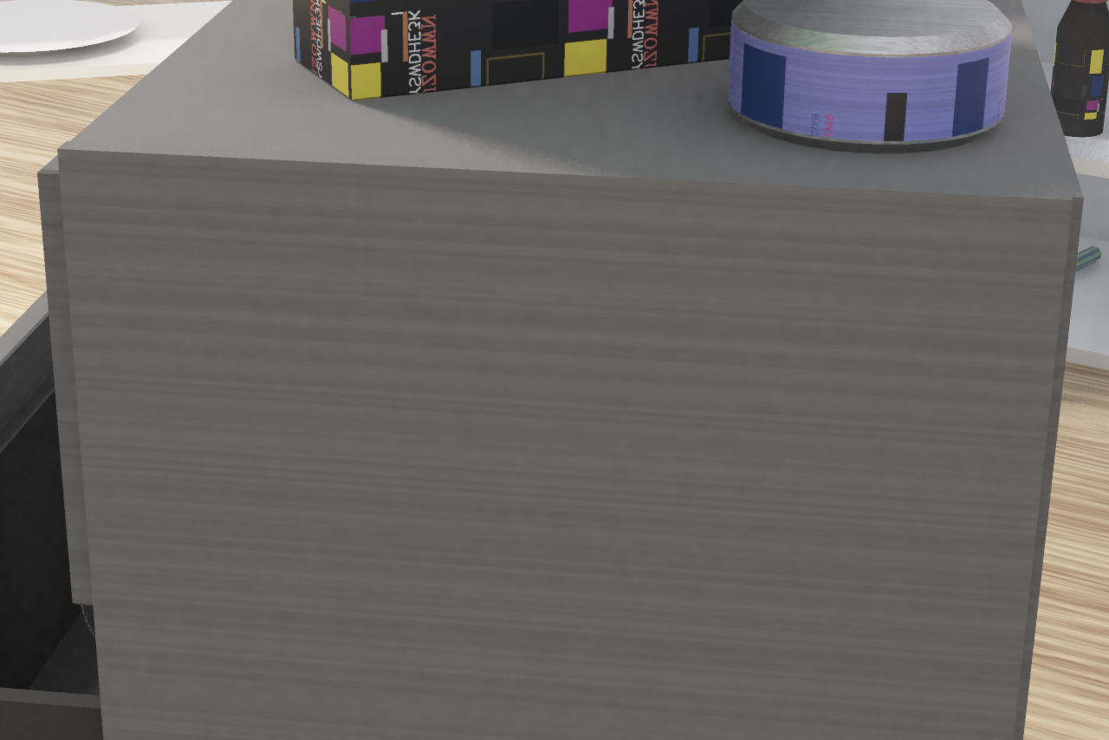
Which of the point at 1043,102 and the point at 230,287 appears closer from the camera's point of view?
the point at 230,287

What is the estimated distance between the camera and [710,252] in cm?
62.0

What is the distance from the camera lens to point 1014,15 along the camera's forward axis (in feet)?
2.644

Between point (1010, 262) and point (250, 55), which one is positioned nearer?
point (1010, 262)

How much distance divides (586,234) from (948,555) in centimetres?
14.6

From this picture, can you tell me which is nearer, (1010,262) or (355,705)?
(1010,262)

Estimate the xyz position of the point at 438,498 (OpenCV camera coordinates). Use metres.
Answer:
(-0.035, 0.039, 0.662)

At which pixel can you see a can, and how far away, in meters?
[870,72], 0.628 meters

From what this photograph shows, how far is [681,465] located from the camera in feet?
2.123

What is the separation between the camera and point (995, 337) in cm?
61.9

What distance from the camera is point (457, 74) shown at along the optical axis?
0.698 m

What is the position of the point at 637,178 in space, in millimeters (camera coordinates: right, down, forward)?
(23, -54, 615)

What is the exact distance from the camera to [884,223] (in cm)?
61.1

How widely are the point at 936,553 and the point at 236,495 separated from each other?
8.41 inches

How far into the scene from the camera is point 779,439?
64.0 centimetres

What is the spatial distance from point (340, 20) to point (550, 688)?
22.0 centimetres

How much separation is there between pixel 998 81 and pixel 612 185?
125mm

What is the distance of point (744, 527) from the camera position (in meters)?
0.652
